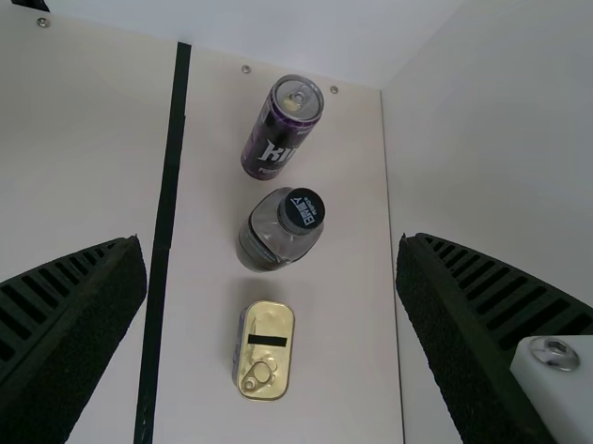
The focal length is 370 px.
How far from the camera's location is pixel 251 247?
0.378m

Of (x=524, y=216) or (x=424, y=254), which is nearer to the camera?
(x=424, y=254)

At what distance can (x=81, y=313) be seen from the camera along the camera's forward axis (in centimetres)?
7.3

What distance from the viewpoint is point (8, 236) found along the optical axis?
0.382m

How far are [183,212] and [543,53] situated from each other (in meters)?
0.410

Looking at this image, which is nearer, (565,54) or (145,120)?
(565,54)

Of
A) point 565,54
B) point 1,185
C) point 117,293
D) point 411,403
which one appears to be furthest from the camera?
point 411,403

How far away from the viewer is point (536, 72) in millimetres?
344

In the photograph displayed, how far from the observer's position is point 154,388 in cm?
38.8

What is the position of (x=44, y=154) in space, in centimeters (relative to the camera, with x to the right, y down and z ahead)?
(-28.6, -7.7, 41.5)

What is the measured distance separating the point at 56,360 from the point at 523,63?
43.5 cm

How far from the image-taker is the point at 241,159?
484 mm

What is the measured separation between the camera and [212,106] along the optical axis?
50.1 cm

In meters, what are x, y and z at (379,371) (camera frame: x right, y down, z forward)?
(0.107, 0.194, 0.477)

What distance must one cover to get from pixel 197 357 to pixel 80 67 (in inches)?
15.05

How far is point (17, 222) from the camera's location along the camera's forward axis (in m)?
0.388

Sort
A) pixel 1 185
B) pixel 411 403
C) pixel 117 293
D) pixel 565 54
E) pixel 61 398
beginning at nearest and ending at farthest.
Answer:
pixel 61 398, pixel 117 293, pixel 565 54, pixel 1 185, pixel 411 403

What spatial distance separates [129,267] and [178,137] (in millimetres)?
409

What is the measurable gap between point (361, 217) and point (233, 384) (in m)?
0.277

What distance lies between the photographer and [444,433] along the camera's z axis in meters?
0.407

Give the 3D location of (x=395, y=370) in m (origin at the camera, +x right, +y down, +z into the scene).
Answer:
(0.130, 0.196, 0.485)

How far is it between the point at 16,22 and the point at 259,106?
30.9 cm

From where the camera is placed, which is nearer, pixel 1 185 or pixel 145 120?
pixel 1 185
